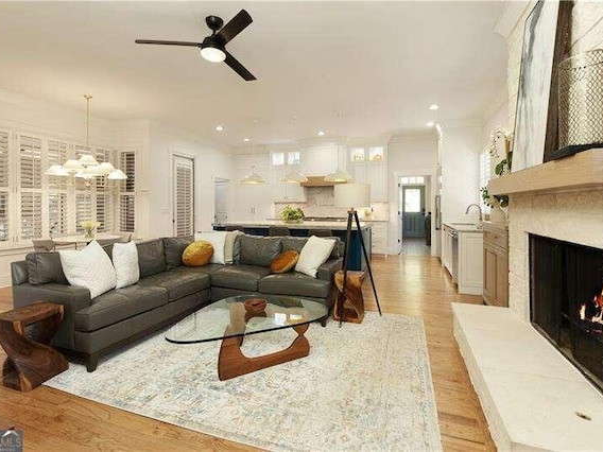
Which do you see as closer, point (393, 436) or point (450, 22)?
point (393, 436)

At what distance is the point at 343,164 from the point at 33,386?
7.22 meters

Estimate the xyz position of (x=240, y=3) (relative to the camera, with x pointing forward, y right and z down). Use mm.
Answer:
(2844, -548, -1991)

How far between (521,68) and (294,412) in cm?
299

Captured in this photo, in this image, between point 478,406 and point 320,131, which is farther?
point 320,131

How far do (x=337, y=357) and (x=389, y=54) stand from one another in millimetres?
3388

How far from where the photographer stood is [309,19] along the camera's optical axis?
3068 mm

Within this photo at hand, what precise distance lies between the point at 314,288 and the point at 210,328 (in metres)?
1.32

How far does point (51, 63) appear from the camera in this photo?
3962mm

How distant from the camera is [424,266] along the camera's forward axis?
653 centimetres

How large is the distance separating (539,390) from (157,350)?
2684 millimetres

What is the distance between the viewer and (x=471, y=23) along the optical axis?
318cm

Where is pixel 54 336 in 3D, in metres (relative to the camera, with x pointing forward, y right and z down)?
(2.48, -1.94, 0.87)

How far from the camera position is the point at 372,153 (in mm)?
8337

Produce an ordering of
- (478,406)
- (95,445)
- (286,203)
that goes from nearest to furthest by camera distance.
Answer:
(95,445), (478,406), (286,203)

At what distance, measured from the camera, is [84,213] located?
6.02 m

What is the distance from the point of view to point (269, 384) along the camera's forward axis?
7.24 ft

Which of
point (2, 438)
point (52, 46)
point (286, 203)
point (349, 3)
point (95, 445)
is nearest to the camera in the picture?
point (2, 438)

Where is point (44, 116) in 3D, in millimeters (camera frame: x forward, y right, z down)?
(5332, -4368, -1864)

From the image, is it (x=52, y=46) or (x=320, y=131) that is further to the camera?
(x=320, y=131)

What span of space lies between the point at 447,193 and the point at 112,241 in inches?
247

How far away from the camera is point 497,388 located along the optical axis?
5.45ft

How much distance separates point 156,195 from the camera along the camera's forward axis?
6.68 metres
